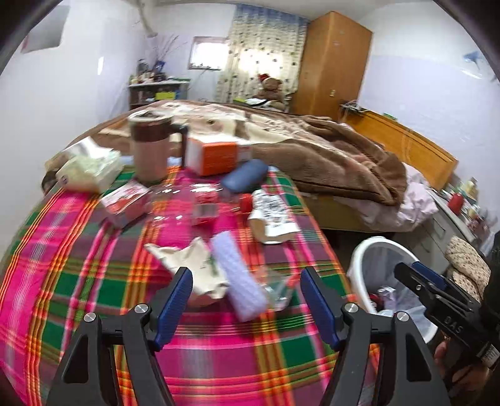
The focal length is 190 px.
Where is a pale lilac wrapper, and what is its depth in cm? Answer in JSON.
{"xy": [237, 275], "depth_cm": 19.3}
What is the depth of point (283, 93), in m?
2.204
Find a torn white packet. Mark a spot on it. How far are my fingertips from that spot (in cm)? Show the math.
Where the fingertips would meet: at (247, 269), depth: about 13.1 cm
Torn white packet: at (275, 219), depth: about 29.8 cm
Forward = object depth - fingertip depth = 29.8 - 13.1 = 16.7 cm
Right of the fingertips: about 4.3 cm
Down from the fingertips: about -3.5 cm
Distance = sqrt(forward^2 + right^2 + down^2) = sqrt(16.7^2 + 4.3^2 + (-3.5)^2) = 17.6 cm
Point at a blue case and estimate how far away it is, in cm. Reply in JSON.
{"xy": [243, 178], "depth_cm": 36.5}
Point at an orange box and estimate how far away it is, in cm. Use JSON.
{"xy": [215, 155], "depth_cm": 36.7}
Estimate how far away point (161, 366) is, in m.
0.128
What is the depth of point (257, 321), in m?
0.188
